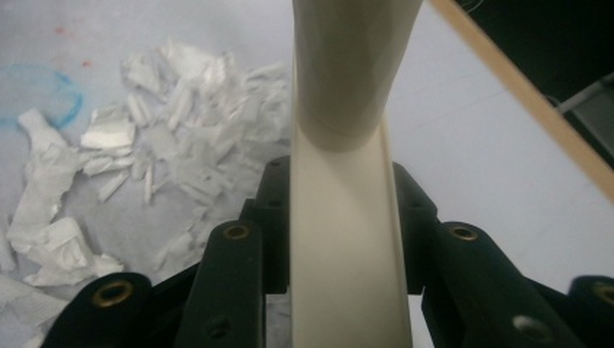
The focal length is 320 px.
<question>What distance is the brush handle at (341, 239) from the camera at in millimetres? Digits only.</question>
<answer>76</answer>
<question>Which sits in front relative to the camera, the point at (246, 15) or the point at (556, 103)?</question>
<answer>point at (246, 15)</answer>
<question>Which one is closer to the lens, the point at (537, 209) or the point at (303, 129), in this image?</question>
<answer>point at (303, 129)</answer>
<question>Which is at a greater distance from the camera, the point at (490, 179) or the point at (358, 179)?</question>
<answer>point at (490, 179)</answer>
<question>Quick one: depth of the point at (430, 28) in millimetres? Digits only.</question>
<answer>340</answer>
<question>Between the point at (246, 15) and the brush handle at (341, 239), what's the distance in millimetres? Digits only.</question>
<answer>232</answer>
